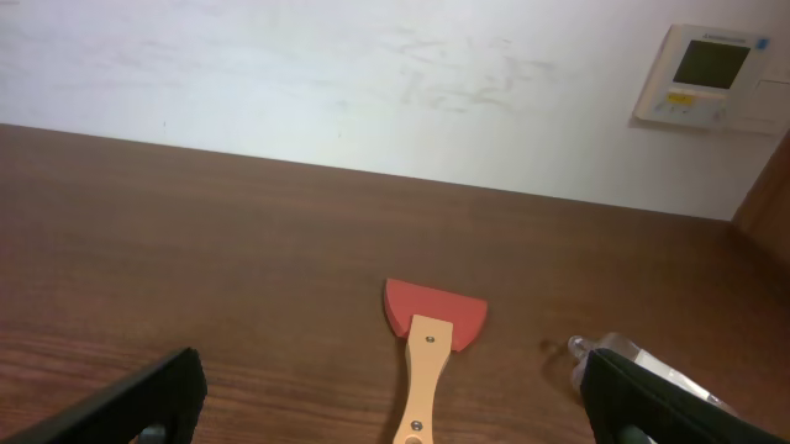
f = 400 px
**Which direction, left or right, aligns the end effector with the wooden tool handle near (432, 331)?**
The answer is right.

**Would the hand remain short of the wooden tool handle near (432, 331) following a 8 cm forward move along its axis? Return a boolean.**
True

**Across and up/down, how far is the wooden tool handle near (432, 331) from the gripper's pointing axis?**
You'd move 3.2 cm to the right and 14.5 cm down.

